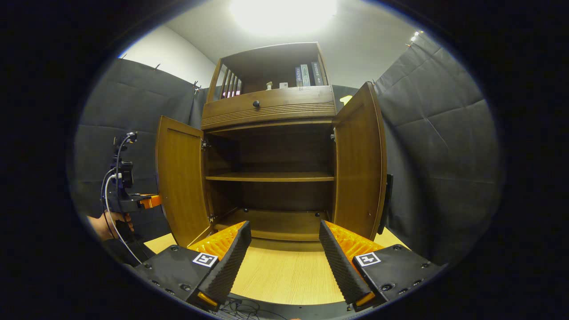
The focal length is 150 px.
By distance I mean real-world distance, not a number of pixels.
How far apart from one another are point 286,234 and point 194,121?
124.1 centimetres

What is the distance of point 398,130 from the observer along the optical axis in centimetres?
75.0

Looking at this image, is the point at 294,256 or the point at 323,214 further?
the point at 323,214

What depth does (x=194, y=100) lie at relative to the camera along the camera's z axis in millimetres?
1032

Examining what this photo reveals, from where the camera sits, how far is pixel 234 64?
0.630 meters

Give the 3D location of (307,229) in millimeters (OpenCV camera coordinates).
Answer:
(97, 338, 577)

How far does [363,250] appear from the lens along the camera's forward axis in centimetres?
7.4

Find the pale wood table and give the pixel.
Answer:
(284, 275)

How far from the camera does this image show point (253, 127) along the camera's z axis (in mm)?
501

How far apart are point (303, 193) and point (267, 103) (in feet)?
1.979

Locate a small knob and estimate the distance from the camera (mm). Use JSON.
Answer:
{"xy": [256, 104], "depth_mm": 470}

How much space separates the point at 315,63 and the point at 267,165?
2.344 ft

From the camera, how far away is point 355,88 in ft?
3.901

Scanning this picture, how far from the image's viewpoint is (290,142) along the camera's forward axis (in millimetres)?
797

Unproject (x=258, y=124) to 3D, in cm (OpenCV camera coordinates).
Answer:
(-9.7, -16.0, 49.4)

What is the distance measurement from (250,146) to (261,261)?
0.686 metres

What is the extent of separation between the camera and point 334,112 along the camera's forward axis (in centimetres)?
43.9

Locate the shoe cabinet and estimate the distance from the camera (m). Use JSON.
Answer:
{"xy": [271, 178], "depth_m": 0.500}

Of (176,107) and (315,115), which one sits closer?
(315,115)

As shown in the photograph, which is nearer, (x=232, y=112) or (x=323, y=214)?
(x=232, y=112)
